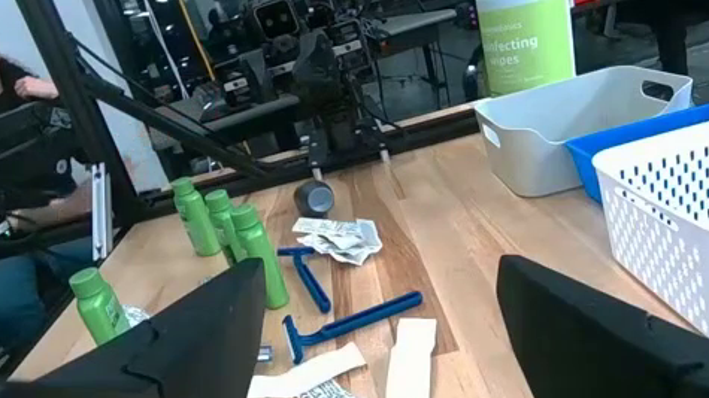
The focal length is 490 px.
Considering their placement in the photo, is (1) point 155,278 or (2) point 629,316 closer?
(2) point 629,316

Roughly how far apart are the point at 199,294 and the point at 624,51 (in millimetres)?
3448

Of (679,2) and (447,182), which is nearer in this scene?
(447,182)

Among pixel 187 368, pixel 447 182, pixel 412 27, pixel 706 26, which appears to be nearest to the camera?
pixel 187 368

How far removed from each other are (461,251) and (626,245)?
5.58 inches

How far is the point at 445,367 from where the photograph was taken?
0.330m

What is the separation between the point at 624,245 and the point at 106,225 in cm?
64.9

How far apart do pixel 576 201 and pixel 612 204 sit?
142 mm

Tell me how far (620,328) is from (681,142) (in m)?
0.370

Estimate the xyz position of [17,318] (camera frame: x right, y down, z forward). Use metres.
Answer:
(-0.925, 0.327, 1.299)

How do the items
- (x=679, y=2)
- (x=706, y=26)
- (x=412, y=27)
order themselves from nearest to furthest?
(x=412, y=27)
(x=679, y=2)
(x=706, y=26)

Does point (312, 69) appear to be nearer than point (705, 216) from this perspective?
No

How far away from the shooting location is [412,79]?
3242mm

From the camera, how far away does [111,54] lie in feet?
9.191

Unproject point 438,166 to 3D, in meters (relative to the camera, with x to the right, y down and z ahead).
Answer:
(0.114, -0.045, 0.665)

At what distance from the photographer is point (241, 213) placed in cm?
41.7

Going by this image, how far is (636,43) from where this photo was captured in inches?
116.44

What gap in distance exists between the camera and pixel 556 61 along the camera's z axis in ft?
1.975

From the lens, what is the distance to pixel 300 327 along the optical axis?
412 millimetres

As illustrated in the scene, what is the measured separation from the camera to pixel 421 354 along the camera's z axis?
0.342m

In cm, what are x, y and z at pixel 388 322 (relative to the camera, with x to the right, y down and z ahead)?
(2.7, 9.8, 38.7)

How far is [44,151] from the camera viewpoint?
0.810 meters

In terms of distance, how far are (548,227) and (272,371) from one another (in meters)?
0.281
